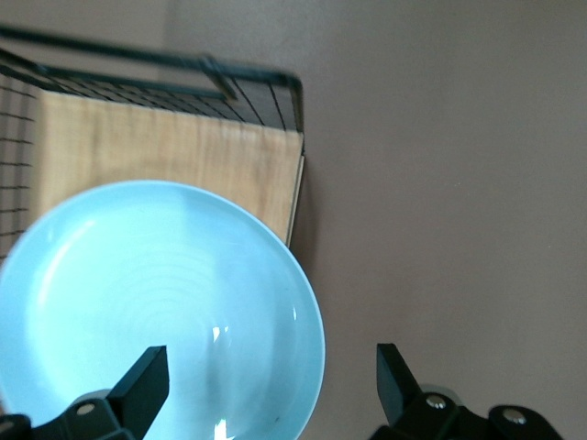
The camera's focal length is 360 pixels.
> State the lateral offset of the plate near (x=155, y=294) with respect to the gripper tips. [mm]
70mm left
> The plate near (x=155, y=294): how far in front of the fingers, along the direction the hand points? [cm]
4.3cm
